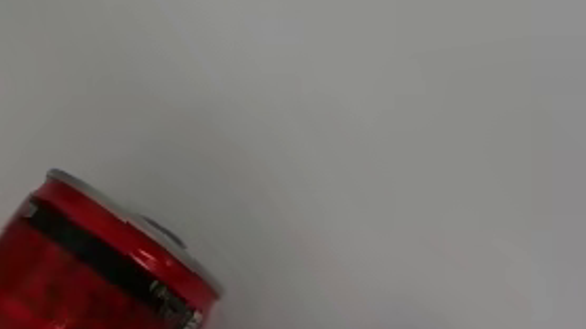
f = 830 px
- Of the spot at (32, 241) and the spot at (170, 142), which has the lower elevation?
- the spot at (170, 142)
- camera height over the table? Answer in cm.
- 22.1 centimeters
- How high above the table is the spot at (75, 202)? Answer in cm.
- 5.1 centimeters
